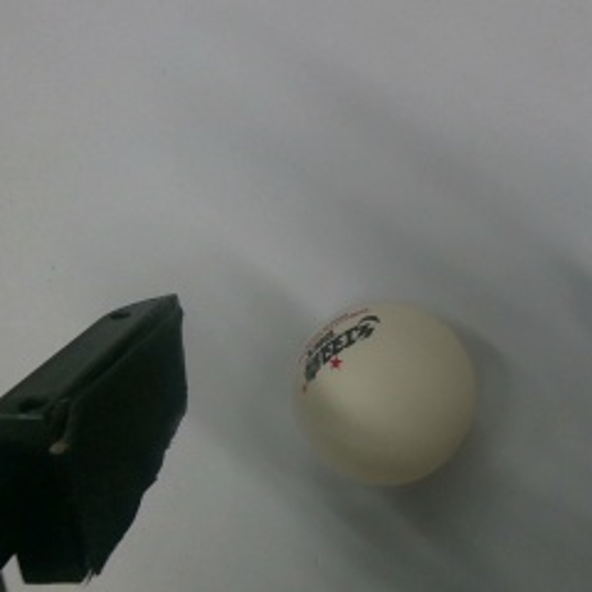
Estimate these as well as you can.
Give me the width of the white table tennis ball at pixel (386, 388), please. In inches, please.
About 1.4 in.
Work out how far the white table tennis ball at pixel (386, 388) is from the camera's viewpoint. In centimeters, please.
Maybe 10.3 cm.
